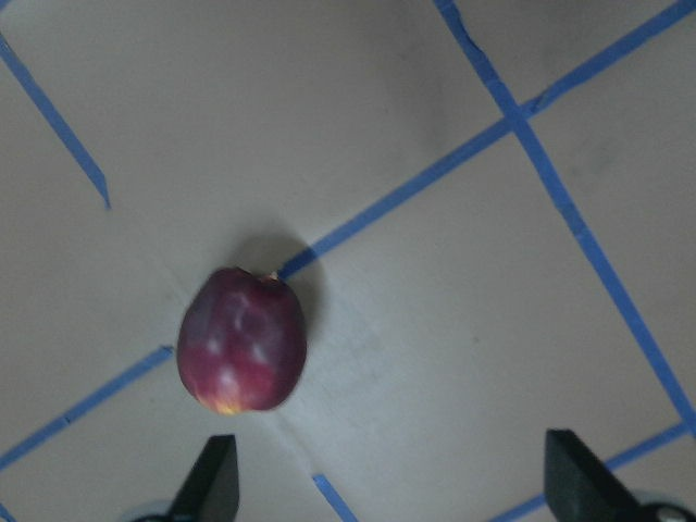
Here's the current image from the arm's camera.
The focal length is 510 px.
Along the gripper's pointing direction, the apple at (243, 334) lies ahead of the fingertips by 0.13 m.
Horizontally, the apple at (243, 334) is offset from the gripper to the left.
